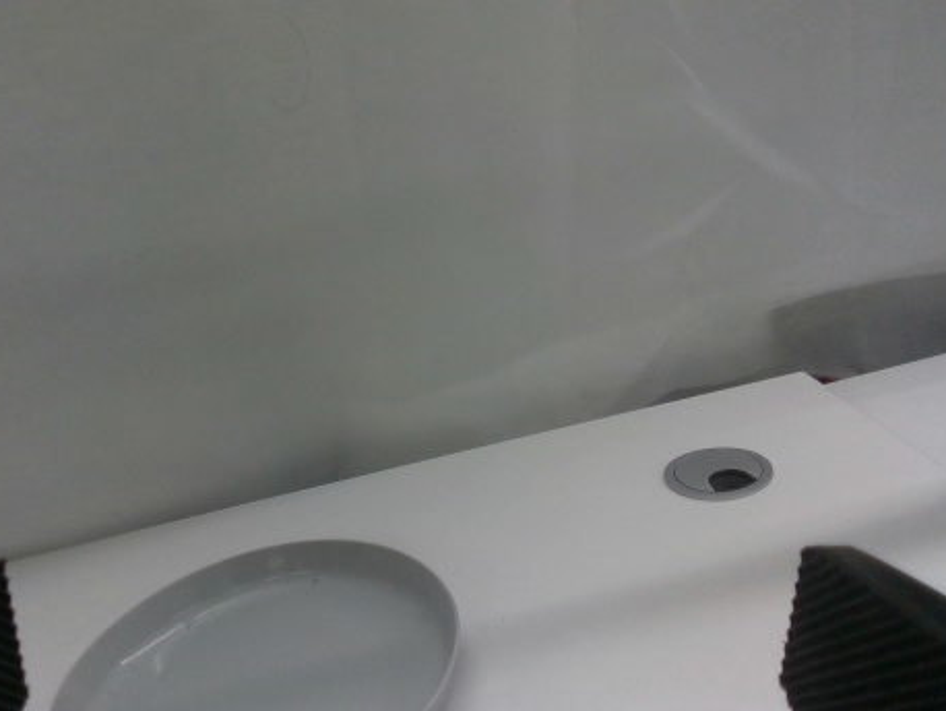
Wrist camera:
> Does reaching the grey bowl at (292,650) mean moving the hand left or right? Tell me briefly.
Easy: left.
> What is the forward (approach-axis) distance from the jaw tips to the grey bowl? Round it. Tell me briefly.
0.28 m from the fingertips.
